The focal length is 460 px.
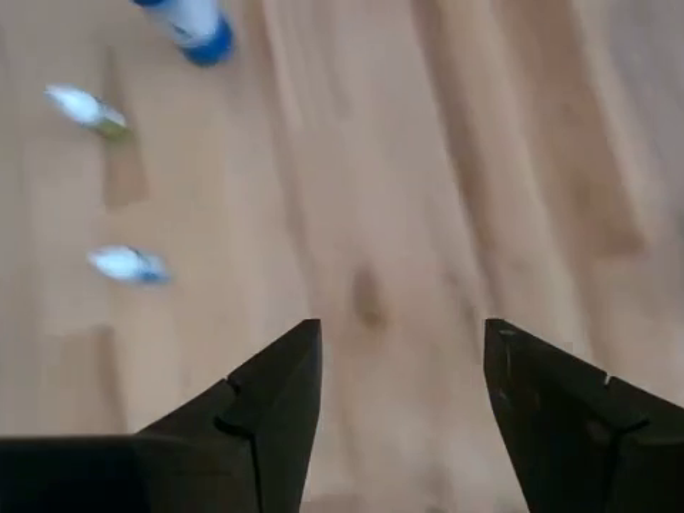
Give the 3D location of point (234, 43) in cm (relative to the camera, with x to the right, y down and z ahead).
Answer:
(-6.8, -13.5, 29.6)

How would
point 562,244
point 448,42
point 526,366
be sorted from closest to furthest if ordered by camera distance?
point 526,366 → point 562,244 → point 448,42

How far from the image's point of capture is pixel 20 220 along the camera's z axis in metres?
0.307

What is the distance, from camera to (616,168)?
9.75 inches

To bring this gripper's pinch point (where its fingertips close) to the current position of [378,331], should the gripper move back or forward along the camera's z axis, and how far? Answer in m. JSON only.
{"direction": "forward", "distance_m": 0.152}

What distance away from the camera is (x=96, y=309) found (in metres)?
0.291

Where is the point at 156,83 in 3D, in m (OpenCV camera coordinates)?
(-0.119, -0.111, 0.302)

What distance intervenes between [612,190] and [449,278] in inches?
4.00

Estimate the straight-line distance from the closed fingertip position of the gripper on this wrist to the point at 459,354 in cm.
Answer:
15.5

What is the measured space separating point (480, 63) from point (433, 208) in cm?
9.1

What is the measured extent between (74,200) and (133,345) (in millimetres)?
102

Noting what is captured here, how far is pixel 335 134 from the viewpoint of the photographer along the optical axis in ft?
0.910

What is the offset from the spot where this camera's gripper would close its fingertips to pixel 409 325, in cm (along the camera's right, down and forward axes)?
(2.2, 2.0, 14.9)

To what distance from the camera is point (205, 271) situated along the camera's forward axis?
281 mm

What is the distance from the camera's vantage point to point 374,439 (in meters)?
0.254

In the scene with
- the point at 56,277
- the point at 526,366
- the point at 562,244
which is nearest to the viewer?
the point at 526,366

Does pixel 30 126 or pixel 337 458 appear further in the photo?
pixel 30 126

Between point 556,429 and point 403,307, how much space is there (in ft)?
0.617

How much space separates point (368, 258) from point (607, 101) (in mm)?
161

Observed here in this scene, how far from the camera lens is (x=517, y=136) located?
0.849 feet

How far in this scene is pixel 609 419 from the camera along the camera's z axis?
5.9 centimetres

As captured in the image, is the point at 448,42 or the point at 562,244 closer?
the point at 562,244

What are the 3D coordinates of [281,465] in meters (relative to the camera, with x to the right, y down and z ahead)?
(-0.009, 0.033, 0.073)

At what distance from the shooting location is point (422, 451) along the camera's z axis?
249mm

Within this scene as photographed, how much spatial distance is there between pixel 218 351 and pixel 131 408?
63 mm

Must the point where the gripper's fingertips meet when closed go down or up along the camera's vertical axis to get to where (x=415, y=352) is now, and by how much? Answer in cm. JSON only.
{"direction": "down", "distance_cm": 3.5}

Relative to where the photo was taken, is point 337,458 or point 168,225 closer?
point 337,458
